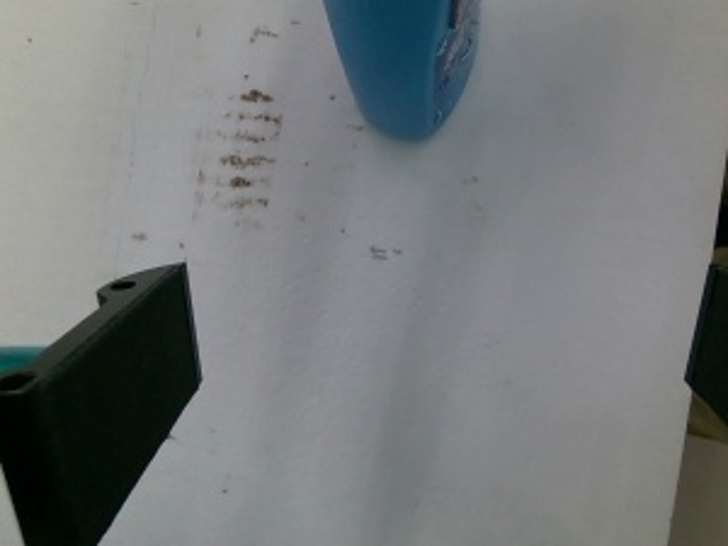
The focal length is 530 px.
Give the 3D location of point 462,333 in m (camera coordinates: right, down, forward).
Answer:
(0.049, 0.030, 0.260)

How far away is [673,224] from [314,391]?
19.7cm

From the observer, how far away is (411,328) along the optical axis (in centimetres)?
26.3

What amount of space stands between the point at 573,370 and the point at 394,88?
0.522ft

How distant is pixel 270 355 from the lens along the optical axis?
272 millimetres

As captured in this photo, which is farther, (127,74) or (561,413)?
(127,74)

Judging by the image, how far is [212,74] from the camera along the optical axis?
0.914 ft

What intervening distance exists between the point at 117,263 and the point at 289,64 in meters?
0.137

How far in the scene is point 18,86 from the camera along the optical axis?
0.291m

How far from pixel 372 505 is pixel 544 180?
18.4 cm

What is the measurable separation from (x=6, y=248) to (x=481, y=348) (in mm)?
255

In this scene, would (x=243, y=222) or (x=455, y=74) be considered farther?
(x=243, y=222)

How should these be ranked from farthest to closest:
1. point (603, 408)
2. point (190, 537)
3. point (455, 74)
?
point (190, 537) > point (603, 408) > point (455, 74)

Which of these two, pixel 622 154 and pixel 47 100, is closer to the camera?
pixel 622 154

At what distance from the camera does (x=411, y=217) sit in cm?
26.5

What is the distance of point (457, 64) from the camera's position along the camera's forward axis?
0.715 ft

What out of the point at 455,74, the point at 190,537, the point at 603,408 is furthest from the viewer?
the point at 190,537

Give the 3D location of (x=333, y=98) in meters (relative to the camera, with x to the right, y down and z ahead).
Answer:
(-0.015, -0.089, 0.271)

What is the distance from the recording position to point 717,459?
72.1 centimetres

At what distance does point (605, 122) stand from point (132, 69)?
0.246m

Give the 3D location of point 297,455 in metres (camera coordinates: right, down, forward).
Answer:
(-0.033, 0.092, 0.269)

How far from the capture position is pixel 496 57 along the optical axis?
261mm

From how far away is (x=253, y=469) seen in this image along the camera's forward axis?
271 millimetres
